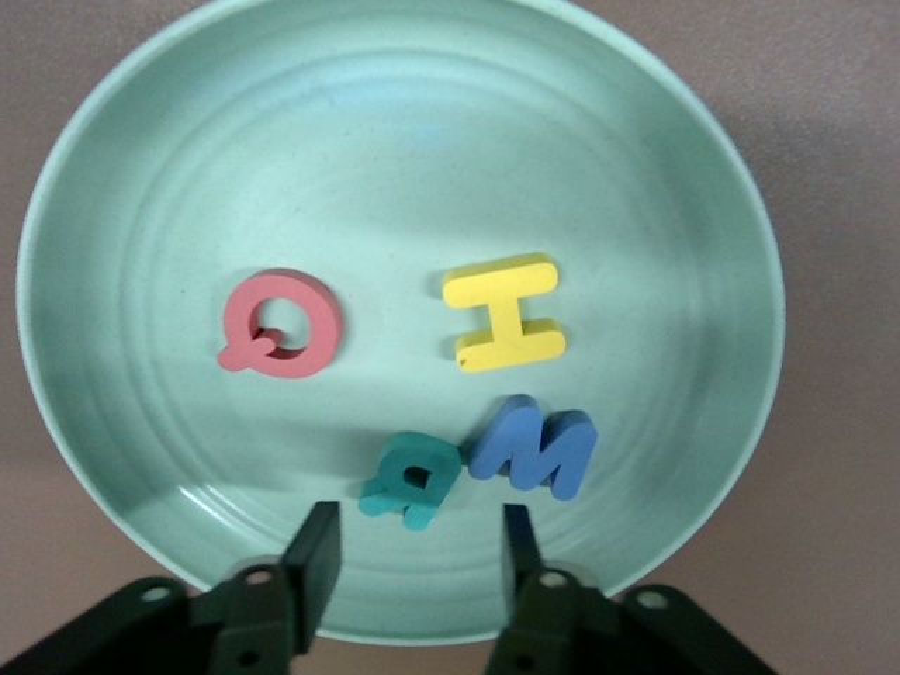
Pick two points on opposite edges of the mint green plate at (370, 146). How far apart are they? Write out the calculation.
True size ≈ 19.2 cm
Opposite edges: (20, 322), (782, 322)
Apparent size = 782 − 20 = 762 px
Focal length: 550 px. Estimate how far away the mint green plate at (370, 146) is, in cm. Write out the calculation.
Distance = focal length × true size ÷ apparent size = 550 × 19.2 ÷ 762 = 13.9 cm
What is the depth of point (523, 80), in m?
0.13
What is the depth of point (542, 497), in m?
0.19
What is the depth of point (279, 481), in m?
0.19
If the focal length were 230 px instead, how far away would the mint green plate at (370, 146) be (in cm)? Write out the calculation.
Distance = focal length × true size ÷ apparent size = 230 × 19.2 ÷ 762 = 5.8 cm
